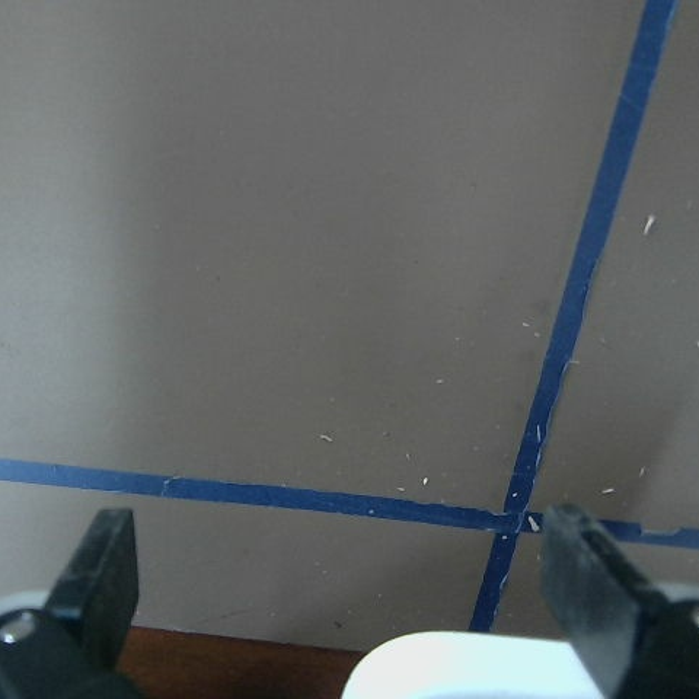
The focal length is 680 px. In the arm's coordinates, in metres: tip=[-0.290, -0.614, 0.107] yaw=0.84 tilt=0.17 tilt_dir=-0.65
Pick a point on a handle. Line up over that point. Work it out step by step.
Handle: at (469, 672)
Spot straight below the gripper: (322, 352)
Offset right in the image ≈ 0.024 m
Offset up in the image ≈ -0.015 m
Image right, in the arm's axes = (cos(yaw), sin(yaw)) = (cos(0.84), sin(0.84)) = (0.667, 0.745)
Image up, in the arm's axes = (-sin(yaw), cos(yaw)) = (-0.745, 0.667)
Move = offset right * image right + offset up * image up = 0.024 * (0.667, 0.745) + (-0.015) * (-0.745, 0.667) = (0.027, 0.008) m
Target = tip + move = (-0.290, -0.614) + (0.027, 0.008) = (-0.263, -0.606) m
Length of the move = sqrt(0.027^2 + 0.008^2) = 0.028 m
Lined up already (within 0.02 m)? 0.028 >= 0.02, so no
